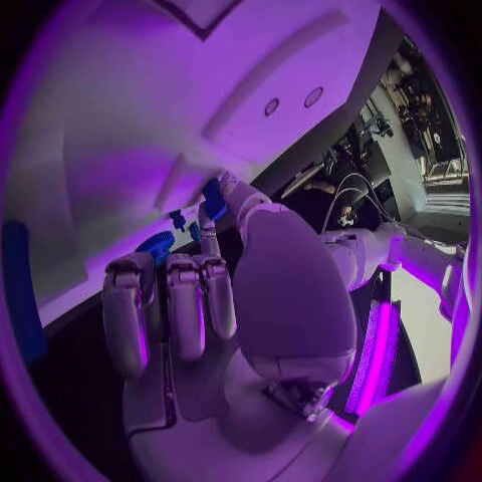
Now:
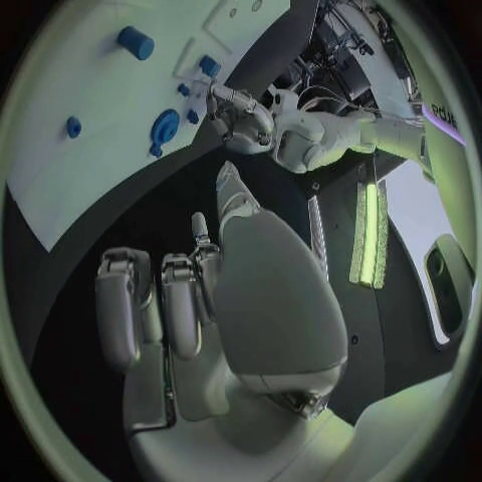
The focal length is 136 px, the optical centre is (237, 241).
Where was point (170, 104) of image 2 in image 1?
[158, 229]
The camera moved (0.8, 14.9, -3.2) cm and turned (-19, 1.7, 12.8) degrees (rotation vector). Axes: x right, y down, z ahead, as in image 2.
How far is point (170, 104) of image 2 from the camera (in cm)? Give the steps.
Match in image 1: (158, 229)
Lens distortion: too large to triangulate
Depth: about 16.9 cm
